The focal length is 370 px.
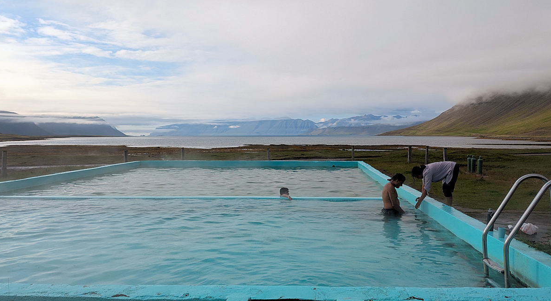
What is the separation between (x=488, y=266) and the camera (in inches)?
195

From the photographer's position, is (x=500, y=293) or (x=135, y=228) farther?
(x=135, y=228)

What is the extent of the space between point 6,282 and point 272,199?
6.51m

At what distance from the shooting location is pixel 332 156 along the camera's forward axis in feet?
110

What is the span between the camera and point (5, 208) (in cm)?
966

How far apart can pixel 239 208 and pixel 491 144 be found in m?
74.4

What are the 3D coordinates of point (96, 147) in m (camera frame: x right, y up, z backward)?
(-30.61, 0.59, -63.58)

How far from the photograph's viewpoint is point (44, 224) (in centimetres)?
795

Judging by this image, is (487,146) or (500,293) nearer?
(500,293)

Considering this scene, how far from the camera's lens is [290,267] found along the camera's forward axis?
550cm

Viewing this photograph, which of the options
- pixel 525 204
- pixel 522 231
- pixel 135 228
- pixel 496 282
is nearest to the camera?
pixel 496 282

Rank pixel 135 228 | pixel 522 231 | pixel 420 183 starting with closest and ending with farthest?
pixel 522 231 → pixel 135 228 → pixel 420 183

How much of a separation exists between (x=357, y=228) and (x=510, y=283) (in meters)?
3.70

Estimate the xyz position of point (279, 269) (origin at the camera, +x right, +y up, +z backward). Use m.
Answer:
(0.07, -1.74, -5.45)

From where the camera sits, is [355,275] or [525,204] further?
[525,204]

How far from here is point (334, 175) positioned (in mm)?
17706

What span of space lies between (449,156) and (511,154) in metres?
7.85

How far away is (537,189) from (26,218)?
1413cm

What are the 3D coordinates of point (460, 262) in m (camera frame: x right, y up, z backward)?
(2.83, -1.72, -5.65)

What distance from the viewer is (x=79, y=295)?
10.4 feet

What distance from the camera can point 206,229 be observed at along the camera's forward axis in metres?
7.54

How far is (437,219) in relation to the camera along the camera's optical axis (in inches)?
303

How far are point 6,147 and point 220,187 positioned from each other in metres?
60.6
